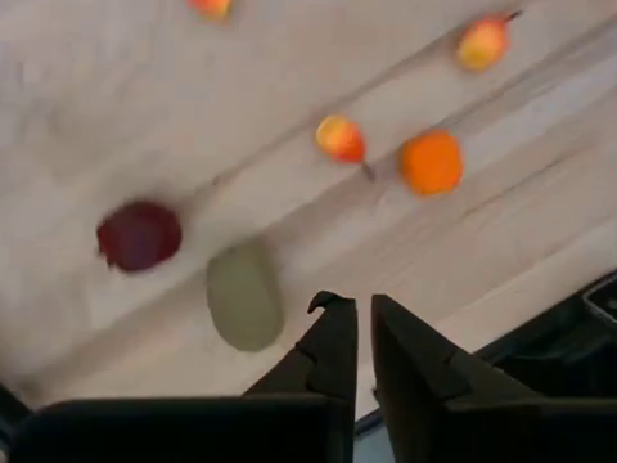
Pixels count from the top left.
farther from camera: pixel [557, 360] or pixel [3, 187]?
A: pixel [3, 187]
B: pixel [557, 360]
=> B
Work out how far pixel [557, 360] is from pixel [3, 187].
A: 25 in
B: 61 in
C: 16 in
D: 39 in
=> C
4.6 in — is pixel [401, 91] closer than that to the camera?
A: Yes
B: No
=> B
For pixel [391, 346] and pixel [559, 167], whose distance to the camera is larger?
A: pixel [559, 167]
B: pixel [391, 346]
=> A
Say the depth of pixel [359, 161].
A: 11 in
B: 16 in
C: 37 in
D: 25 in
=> A
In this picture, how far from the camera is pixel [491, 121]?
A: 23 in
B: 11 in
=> B
